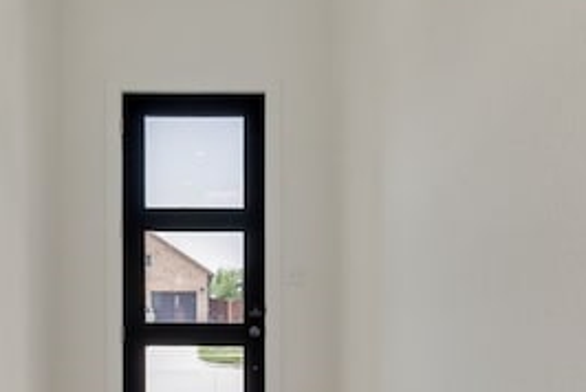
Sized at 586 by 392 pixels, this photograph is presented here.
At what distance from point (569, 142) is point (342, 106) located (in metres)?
2.46

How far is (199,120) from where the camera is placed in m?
4.24

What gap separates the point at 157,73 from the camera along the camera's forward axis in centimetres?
417

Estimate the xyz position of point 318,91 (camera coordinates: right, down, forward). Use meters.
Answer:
(0.13, -0.61, 4.30)

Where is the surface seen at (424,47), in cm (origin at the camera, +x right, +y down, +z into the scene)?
(45, -51, 265)

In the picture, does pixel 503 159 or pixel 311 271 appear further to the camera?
pixel 311 271

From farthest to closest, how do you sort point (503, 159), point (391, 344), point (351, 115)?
point (351, 115)
point (391, 344)
point (503, 159)

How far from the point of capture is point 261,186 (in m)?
4.20

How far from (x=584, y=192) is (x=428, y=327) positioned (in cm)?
100

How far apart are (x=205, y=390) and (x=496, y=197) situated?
8.49 ft

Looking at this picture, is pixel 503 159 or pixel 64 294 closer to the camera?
pixel 503 159

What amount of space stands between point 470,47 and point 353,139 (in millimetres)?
1552

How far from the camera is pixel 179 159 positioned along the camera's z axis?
4190 millimetres

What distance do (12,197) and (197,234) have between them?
1323mm

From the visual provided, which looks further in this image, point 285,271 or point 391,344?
point 285,271

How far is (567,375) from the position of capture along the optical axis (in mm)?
1547

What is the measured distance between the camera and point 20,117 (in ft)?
10.7

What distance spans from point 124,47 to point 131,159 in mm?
673

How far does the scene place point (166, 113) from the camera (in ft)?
13.9

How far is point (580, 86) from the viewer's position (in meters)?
1.61

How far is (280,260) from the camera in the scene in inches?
161

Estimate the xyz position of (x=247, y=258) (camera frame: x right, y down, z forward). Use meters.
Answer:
(-0.28, 0.39, 4.14)

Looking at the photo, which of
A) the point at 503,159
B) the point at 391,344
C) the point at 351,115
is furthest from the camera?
the point at 351,115
